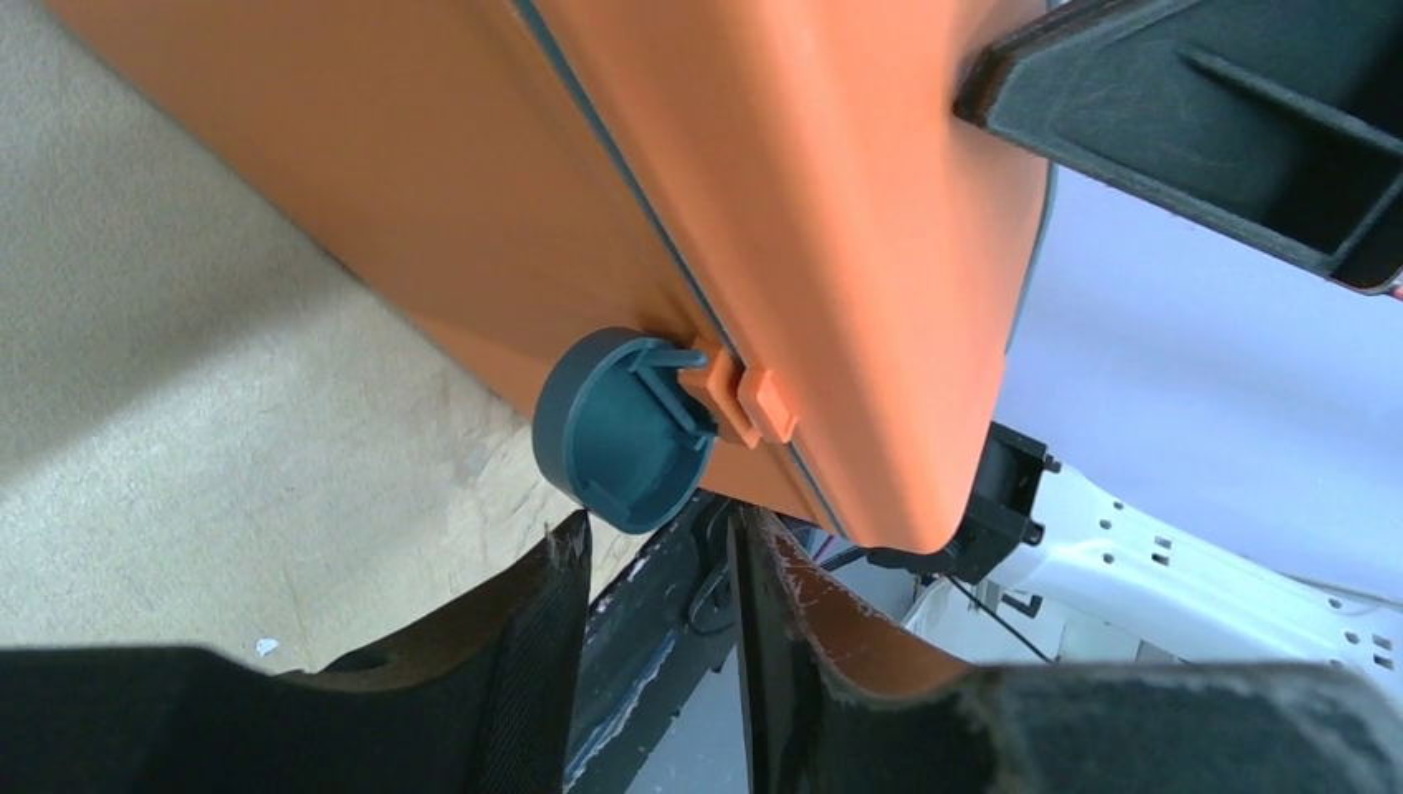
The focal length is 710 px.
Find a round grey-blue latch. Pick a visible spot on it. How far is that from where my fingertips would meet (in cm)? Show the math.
Where the fingertips would meet: pixel (674, 524), depth ≈ 14.8 cm
Round grey-blue latch: pixel (621, 429), depth ≈ 13.5 cm
Forward = object depth - fingertip depth = 13.5 - 14.8 = -1.3 cm
Right of the fingertips ≈ -0.9 cm
Down from the fingertips ≈ -2.0 cm
Distance = sqrt(forward^2 + right^2 + down^2) = sqrt((-1.3)^2 + (-0.9)^2 + (-2.0)^2) = 2.5 cm
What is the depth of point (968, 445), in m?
0.193
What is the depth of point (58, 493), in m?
0.151
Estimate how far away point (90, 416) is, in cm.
15.3
